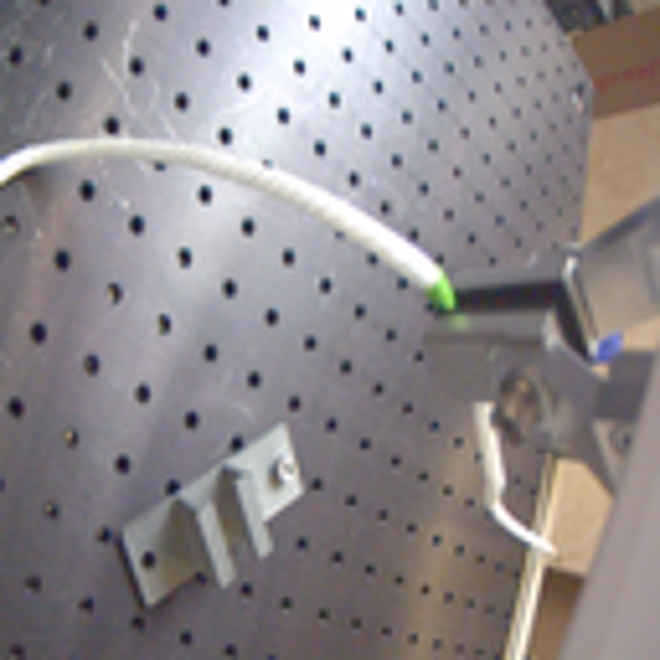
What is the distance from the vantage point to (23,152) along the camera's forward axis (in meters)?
0.187

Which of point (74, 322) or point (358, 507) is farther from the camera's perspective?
point (358, 507)

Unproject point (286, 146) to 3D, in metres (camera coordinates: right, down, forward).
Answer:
(-0.025, -0.072, 0.271)

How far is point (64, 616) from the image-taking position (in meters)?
0.203

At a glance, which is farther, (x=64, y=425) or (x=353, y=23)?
(x=353, y=23)

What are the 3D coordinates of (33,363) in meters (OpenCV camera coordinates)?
(-0.123, 0.009, 0.199)

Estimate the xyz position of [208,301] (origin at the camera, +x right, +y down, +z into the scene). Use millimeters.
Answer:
(-58, -11, 246)

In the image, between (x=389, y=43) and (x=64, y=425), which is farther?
(x=389, y=43)

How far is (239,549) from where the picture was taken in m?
0.255

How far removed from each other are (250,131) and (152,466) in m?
0.129

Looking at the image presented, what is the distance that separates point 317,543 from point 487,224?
0.662 ft

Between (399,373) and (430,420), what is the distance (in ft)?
0.114

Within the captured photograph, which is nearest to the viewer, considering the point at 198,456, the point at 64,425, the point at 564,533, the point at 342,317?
the point at 64,425

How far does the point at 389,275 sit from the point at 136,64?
164 millimetres

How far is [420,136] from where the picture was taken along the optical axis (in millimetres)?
327

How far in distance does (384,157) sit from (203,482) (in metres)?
0.171

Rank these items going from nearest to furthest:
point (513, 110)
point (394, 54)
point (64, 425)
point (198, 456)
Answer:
point (64, 425)
point (198, 456)
point (394, 54)
point (513, 110)

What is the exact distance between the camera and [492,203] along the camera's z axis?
1.216ft

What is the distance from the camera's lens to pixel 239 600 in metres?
0.254

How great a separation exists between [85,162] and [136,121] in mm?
28

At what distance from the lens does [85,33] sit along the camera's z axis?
0.746 feet

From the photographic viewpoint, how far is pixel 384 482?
30.9 cm

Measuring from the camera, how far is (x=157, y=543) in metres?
0.227
